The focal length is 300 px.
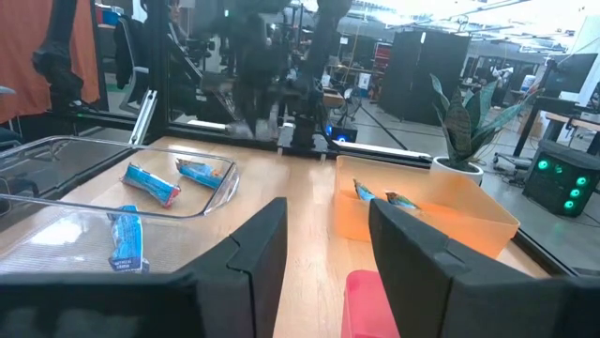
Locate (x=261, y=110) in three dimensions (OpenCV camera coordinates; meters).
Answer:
(-0.062, -0.098, 0.505)

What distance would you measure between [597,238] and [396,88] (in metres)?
2.812

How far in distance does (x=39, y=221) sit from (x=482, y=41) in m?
4.909

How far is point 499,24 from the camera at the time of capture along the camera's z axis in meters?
3.915

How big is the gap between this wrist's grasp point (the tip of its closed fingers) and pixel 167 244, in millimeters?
325

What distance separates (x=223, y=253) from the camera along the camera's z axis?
0.068 m

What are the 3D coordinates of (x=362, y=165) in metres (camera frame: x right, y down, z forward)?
(0.124, -0.008, 0.588)

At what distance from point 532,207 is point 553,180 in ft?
0.858

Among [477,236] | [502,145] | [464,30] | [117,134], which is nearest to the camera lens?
[477,236]

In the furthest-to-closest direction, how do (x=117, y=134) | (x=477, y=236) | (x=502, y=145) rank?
(x=502, y=145), (x=117, y=134), (x=477, y=236)

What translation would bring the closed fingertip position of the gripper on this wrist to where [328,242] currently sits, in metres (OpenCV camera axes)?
(0.032, 0.084, 0.320)

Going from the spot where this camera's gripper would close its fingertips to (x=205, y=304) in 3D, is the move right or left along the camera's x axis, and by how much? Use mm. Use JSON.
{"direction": "left", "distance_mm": 22}

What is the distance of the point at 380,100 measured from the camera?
4.441 metres

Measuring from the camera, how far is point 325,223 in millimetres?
477

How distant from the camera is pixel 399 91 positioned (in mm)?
4259

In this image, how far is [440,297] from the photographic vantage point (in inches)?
2.54

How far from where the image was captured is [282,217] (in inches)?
3.63

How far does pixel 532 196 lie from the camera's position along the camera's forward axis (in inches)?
101.15

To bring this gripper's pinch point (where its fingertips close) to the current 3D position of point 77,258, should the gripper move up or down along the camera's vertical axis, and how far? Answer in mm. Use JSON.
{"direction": "down", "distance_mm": 79}

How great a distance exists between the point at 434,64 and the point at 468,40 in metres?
0.534

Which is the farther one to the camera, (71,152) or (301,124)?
(301,124)

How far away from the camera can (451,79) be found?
4.032 meters

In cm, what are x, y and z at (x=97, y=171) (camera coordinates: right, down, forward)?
(-34.9, 0.3, 52.3)

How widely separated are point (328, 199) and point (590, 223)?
2807 millimetres

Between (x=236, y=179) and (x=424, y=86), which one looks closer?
(x=236, y=179)

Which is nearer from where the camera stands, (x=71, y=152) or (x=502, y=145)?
(x=71, y=152)

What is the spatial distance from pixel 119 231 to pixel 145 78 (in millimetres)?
496
